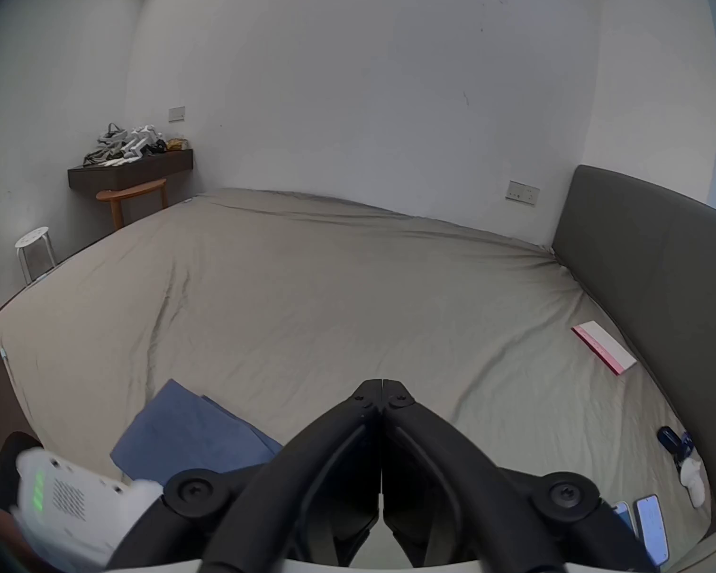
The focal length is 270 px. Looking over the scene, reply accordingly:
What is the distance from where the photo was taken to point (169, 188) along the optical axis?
1602 mm

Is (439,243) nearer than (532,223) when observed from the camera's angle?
Yes

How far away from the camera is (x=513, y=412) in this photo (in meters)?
0.406

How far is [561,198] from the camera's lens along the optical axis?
1.086m

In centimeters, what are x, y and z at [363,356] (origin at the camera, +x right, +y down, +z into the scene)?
(1.0, 13.6, 51.5)

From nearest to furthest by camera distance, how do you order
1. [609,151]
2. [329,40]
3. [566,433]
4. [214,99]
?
1. [566,433]
2. [609,151]
3. [329,40]
4. [214,99]

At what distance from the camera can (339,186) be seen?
4.426 feet

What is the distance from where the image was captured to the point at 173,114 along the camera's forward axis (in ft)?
4.283

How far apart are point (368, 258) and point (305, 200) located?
24.83 inches

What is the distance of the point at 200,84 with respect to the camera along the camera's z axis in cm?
117.8

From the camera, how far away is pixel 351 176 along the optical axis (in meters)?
1.310

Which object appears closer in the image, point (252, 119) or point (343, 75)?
point (343, 75)

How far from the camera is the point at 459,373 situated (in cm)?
48.7

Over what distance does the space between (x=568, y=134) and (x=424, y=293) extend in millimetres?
1173

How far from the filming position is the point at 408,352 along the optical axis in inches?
20.92

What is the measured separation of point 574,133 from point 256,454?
1680mm

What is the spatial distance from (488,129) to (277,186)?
1164mm

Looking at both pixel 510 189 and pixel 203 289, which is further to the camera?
pixel 510 189

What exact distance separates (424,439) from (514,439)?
0.436m

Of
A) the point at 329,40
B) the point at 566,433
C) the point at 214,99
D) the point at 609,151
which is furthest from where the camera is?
the point at 214,99

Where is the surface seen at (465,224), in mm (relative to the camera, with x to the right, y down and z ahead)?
(557, -319, 1296)

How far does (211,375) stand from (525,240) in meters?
1.487

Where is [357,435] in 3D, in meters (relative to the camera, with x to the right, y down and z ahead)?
(-0.001, 0.046, 0.076)
